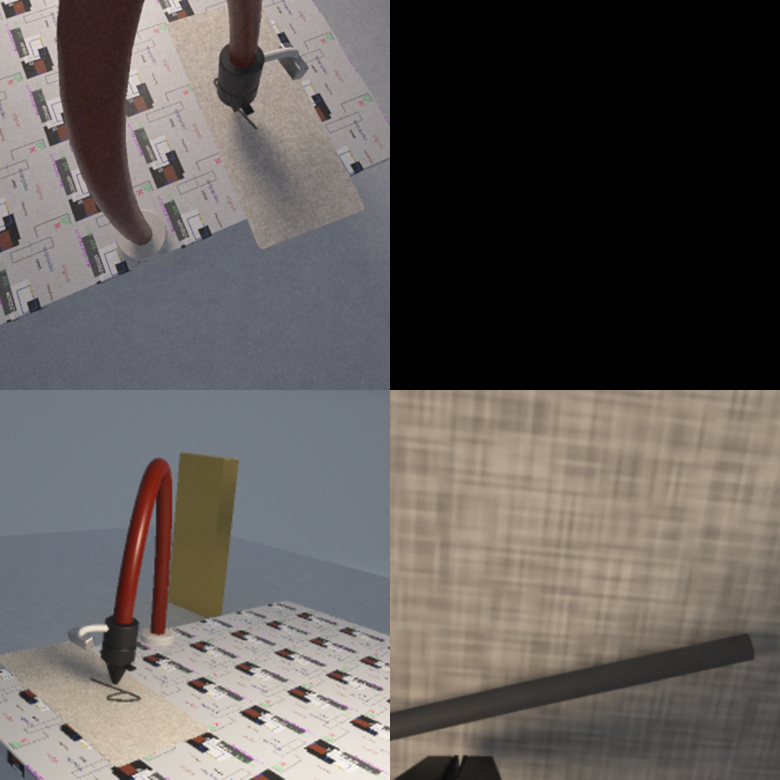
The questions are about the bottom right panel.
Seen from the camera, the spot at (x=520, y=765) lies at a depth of 13 cm.
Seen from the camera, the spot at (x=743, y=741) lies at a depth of 13 cm.
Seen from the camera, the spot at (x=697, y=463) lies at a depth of 11 cm.
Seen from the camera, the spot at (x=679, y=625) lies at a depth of 12 cm.
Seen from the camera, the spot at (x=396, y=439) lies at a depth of 11 cm.
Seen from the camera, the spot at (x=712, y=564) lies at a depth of 12 cm.
